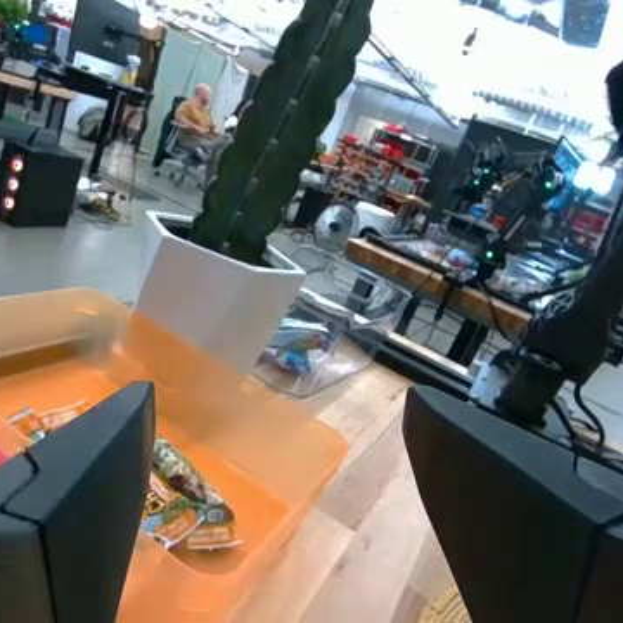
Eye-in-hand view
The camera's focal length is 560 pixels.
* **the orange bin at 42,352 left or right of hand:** left
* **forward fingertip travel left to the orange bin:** 32 cm
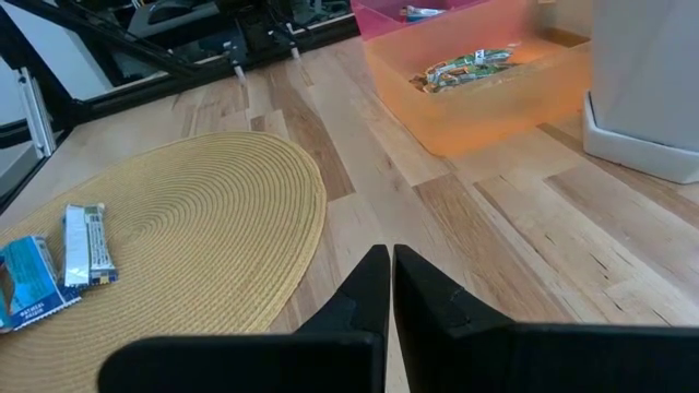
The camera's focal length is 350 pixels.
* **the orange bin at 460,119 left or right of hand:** right
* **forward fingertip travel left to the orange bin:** 20 cm
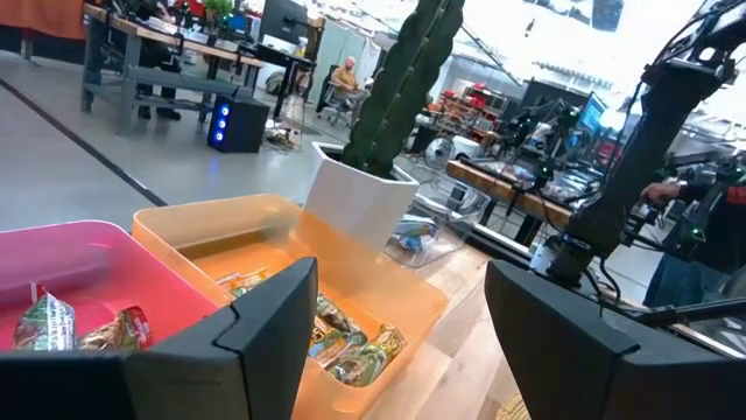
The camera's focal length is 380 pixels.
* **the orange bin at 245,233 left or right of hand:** left
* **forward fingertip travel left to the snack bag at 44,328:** 9 cm
